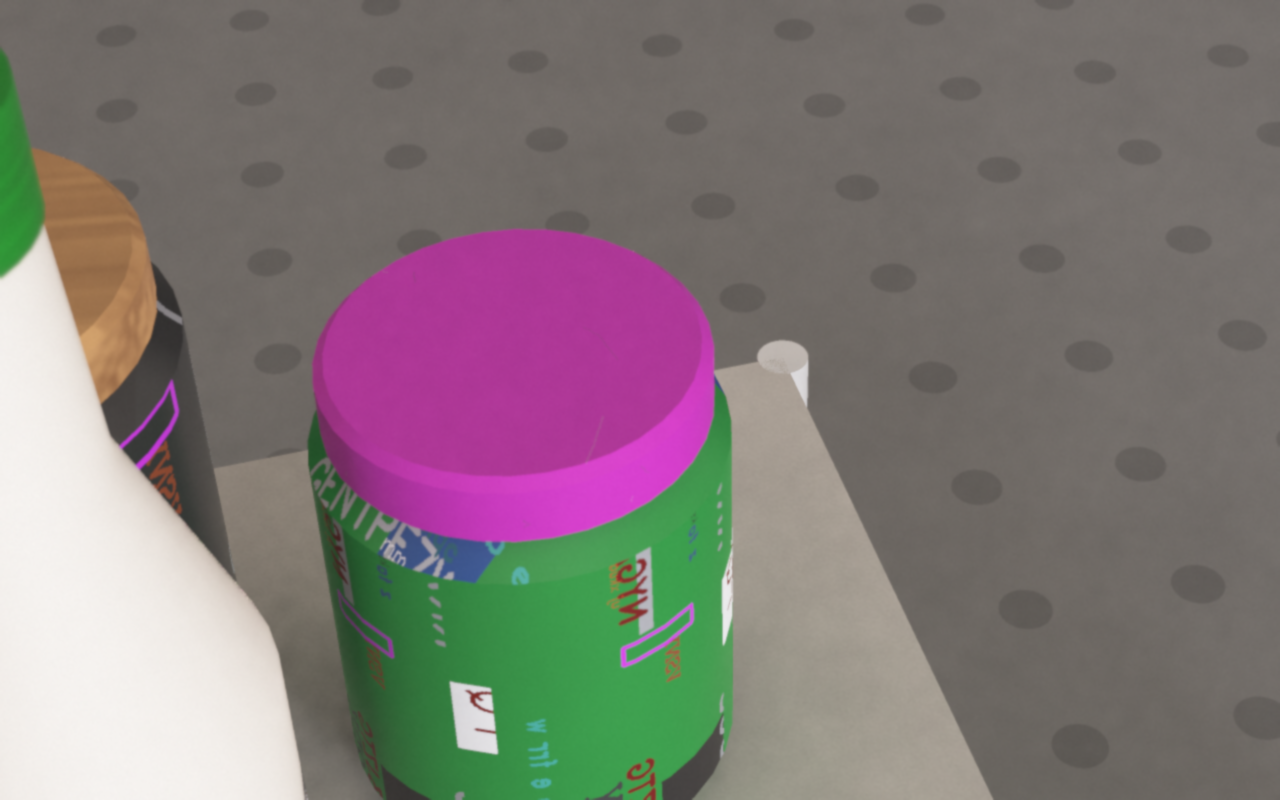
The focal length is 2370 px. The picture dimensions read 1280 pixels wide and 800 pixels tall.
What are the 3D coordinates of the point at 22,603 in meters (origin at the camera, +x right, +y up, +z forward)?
(-0.069, -0.023, 0.264)

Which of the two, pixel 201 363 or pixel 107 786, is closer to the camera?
pixel 107 786

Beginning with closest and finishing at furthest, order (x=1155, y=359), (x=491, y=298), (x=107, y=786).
(x=107, y=786), (x=491, y=298), (x=1155, y=359)

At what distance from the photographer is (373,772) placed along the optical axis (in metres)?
0.452

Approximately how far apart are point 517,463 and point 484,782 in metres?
0.074

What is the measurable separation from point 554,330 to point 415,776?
90 millimetres

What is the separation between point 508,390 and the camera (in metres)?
0.399

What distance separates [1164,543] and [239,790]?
0.571 m

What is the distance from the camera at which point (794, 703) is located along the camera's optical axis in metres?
0.477

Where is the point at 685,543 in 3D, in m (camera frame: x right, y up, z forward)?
(0.008, -0.025, 0.406)

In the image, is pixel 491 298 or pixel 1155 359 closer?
pixel 491 298

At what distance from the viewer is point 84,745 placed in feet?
0.895

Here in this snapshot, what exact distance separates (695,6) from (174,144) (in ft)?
0.799

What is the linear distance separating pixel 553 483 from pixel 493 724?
2.21 inches

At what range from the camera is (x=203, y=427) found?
0.430 metres

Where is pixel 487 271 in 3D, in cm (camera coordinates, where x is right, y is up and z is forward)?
(-2.7, 2.3, 42.3)

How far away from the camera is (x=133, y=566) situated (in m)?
0.274

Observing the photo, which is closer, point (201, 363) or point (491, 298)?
point (491, 298)

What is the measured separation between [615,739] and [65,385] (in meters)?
0.187

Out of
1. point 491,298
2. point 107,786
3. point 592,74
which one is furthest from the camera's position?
point 592,74

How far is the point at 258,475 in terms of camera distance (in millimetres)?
532

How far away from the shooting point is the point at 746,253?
93.9 cm

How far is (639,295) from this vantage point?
16.40 inches
